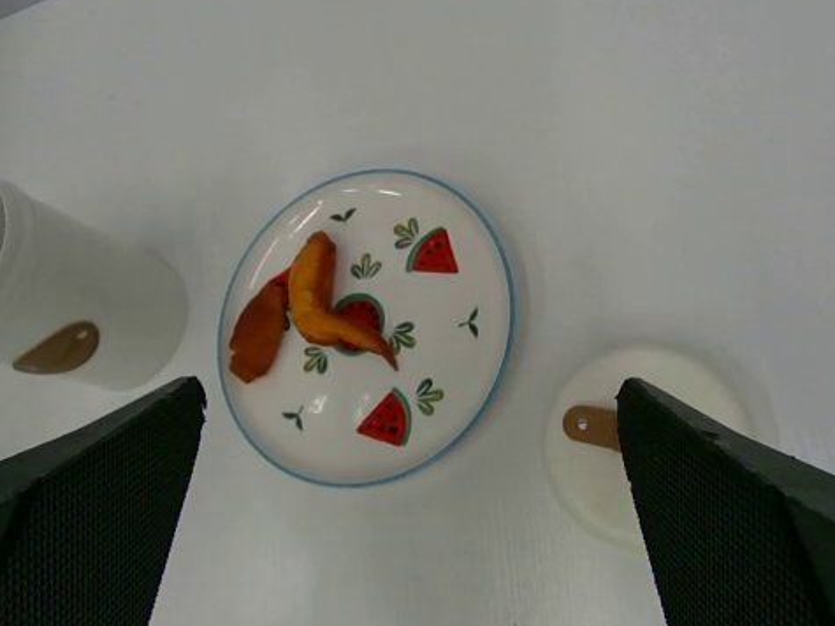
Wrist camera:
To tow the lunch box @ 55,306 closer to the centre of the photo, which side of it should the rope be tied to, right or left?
Right.
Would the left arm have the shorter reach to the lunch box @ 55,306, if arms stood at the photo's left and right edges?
Yes.
